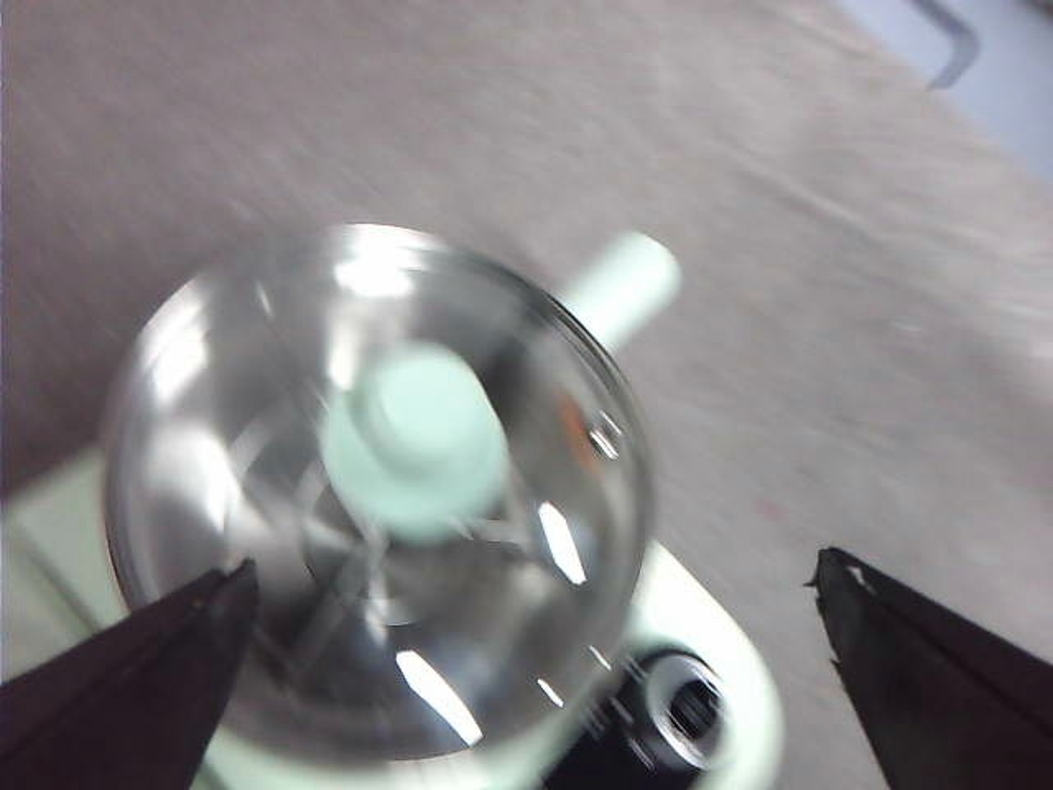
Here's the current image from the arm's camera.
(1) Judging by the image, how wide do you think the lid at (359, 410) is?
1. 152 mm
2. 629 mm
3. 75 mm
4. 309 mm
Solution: 1.
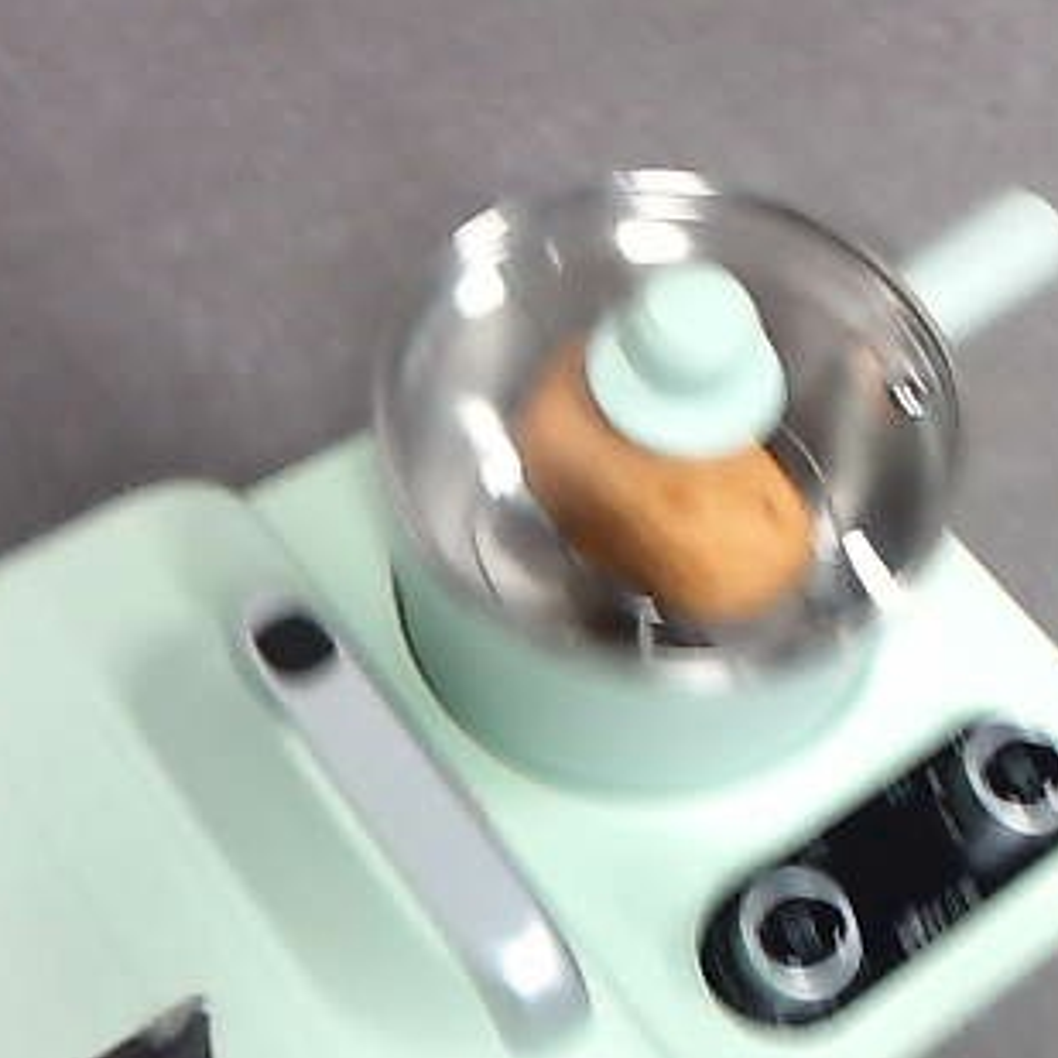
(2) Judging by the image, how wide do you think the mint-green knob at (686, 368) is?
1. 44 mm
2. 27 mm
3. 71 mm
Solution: 1.
